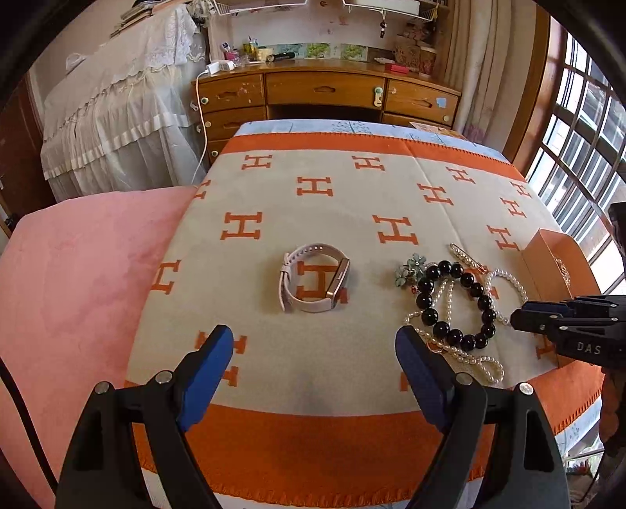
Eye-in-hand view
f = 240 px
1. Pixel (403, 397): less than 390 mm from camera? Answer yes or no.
yes
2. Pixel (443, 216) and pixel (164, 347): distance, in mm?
approximately 347 mm
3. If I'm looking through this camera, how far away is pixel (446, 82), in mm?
approximately 752 mm
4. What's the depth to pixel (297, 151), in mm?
approximately 365 mm
